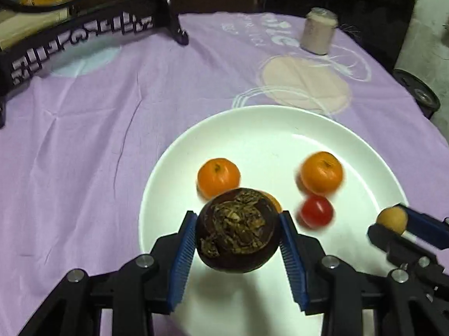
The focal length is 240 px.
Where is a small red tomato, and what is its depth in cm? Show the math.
Location: (317, 212)
Edges: (308, 228), (324, 197)
Size in pixels = sqrt((324 - 308)^2 + (228 - 197)^2) = 35 px
Physical size ≈ 3.0 cm
Distance from the camera = focal length * physical size / size in pixels = 240 * 3.0 / 35 = 20.6 cm
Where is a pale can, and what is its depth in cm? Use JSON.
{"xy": [320, 30], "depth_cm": 40.2}
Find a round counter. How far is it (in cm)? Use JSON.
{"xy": [54, 181], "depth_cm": 20.4}
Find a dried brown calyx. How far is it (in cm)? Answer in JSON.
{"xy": [237, 230], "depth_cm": 10.0}
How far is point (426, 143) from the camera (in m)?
0.306
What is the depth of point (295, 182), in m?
0.239
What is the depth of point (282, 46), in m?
0.441
